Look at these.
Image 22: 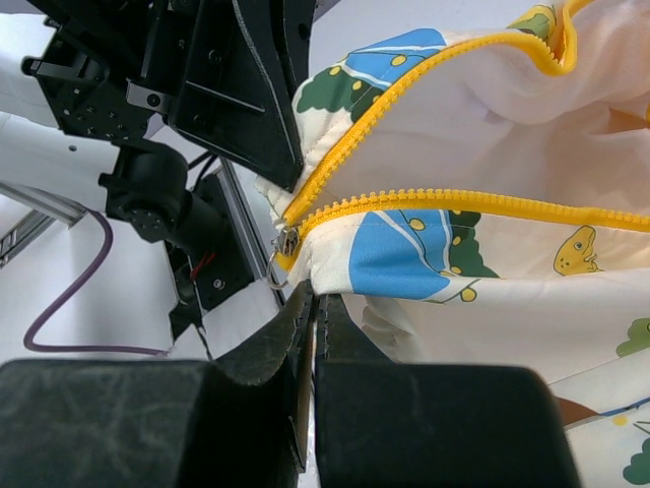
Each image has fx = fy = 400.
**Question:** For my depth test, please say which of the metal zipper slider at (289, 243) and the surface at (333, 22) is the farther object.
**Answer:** the surface at (333, 22)

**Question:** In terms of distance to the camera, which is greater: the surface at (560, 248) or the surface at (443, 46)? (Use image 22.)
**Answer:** the surface at (560, 248)

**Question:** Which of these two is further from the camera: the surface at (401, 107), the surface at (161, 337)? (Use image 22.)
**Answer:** the surface at (161, 337)

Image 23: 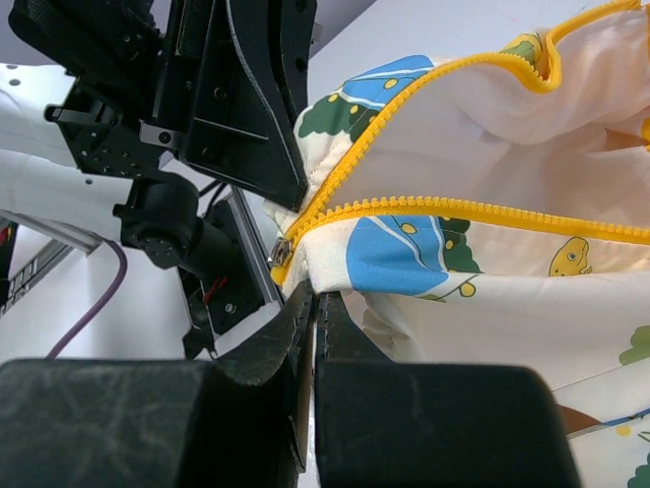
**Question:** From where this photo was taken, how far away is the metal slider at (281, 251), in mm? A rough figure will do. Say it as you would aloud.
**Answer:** one hundred sixty-two millimetres

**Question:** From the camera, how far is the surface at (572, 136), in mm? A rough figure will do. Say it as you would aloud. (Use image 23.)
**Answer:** two hundred seventy millimetres

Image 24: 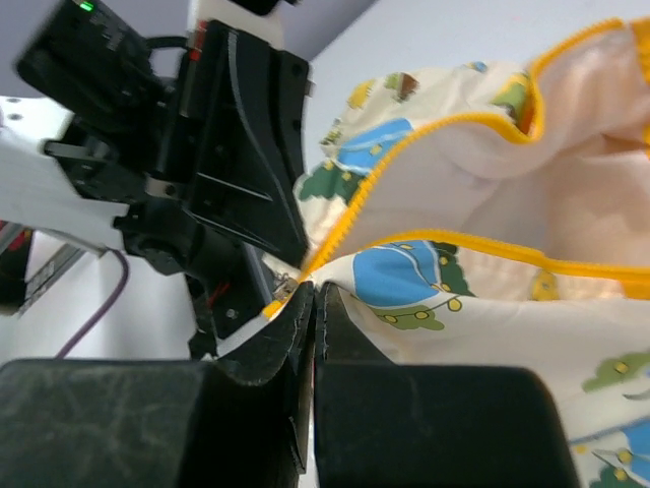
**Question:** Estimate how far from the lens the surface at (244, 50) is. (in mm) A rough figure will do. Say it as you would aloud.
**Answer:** one hundred ninety-one millimetres

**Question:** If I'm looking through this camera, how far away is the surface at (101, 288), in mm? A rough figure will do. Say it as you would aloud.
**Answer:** six hundred sixty-nine millimetres

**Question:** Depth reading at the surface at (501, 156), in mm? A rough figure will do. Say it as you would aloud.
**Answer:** two hundred six millimetres

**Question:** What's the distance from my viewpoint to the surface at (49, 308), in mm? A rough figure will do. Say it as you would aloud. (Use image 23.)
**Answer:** six hundred eighty-eight millimetres

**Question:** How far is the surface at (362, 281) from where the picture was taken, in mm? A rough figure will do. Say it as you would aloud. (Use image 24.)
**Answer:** one hundred forty-three millimetres

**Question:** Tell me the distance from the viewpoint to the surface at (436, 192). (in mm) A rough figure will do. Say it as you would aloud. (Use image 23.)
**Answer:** two hundred three millimetres

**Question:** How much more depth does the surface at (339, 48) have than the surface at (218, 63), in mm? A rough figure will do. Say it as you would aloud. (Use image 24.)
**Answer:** four hundred twelve millimetres

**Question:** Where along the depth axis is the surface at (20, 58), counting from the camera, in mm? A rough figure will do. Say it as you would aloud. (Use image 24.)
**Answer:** two hundred seventeen millimetres

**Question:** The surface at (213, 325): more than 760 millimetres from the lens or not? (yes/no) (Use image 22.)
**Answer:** no

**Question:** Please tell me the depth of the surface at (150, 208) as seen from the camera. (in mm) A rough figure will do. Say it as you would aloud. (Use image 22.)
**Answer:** three hundred ninety-one millimetres

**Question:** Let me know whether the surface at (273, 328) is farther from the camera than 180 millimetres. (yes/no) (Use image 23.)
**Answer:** no

